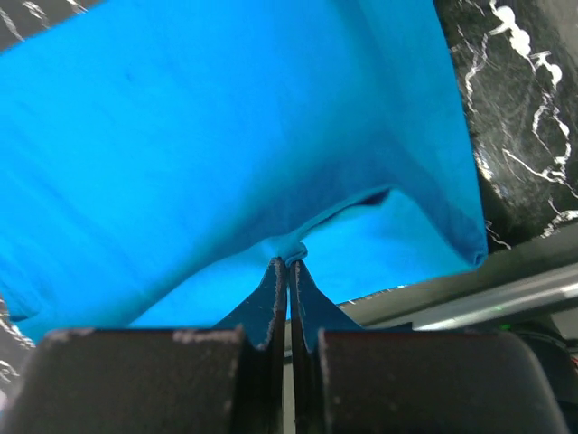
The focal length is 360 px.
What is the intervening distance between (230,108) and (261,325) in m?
0.214

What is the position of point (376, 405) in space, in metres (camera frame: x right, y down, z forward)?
(0.007, 0.016, 0.030)

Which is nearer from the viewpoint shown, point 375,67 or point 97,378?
point 97,378

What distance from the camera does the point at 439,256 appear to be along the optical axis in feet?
0.843

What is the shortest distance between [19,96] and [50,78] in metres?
0.047

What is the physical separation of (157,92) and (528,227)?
0.942 feet

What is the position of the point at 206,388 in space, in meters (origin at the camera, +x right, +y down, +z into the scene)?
(-0.008, 0.015, 0.031)

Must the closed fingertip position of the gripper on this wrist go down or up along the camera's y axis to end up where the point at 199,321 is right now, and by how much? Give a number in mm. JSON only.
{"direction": "down", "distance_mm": 89}

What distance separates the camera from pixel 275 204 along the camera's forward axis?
287 mm

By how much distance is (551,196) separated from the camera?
0.734ft

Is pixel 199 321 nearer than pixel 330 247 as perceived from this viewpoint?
No

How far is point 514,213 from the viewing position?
236mm

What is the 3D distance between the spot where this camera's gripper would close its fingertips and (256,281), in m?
0.187

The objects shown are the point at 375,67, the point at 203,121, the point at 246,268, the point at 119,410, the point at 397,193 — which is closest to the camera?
the point at 119,410

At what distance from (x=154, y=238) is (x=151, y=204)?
0.038 metres

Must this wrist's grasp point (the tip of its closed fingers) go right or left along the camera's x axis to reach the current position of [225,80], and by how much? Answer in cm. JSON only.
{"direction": "left", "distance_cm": 4.6}

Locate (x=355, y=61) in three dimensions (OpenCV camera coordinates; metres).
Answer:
(0.039, -0.099, 0.218)

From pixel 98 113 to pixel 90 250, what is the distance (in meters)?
0.170

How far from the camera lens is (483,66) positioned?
0.669 ft

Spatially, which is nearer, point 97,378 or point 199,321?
point 97,378

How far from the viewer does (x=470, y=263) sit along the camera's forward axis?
0.828ft

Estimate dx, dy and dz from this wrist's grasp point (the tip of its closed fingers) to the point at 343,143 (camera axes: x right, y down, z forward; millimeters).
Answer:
(37, -73, 96)

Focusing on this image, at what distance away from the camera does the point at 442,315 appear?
11.57 inches

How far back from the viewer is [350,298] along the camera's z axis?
31.4 cm

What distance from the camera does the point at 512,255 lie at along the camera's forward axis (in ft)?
0.825

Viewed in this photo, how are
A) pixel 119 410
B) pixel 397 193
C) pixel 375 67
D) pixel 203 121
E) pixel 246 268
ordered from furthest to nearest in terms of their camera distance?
pixel 246 268, pixel 203 121, pixel 397 193, pixel 375 67, pixel 119 410
